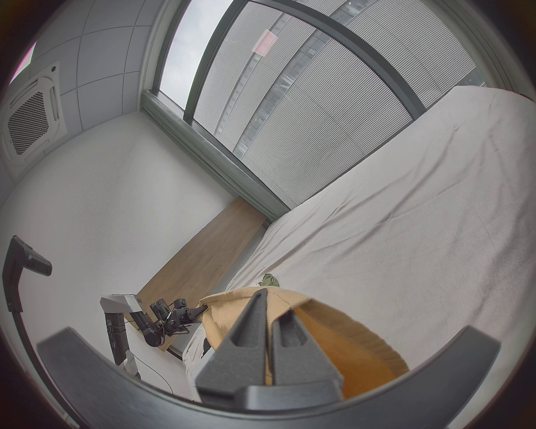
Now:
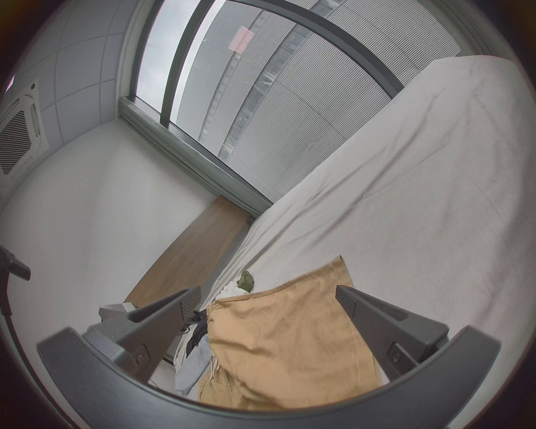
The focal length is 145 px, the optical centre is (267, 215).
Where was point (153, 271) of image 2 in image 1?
[170, 266]
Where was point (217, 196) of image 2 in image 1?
[235, 197]
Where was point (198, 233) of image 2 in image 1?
[216, 232]
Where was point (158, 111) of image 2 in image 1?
[182, 108]
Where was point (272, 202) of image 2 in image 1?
[289, 207]
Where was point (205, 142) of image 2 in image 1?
[227, 142]
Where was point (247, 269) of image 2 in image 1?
[269, 272]
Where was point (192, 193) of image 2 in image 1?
[211, 191]
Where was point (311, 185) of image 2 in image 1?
[335, 197]
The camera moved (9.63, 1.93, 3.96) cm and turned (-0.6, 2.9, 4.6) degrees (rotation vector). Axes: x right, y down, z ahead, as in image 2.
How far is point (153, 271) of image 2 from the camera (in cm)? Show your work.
Same point in image 1: (170, 266)
Lens distortion: too large to triangulate
Depth ≈ 85.3 cm
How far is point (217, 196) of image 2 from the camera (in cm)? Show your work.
Same point in image 1: (235, 197)
Lens distortion: small
With the camera's turn undone = (235, 197) rotated by (0.6, -2.9, -4.6) degrees = (226, 198)
Parallax in x = 226 − 217 = 9 px, too small to triangulate
Depth ≈ 158.0 cm
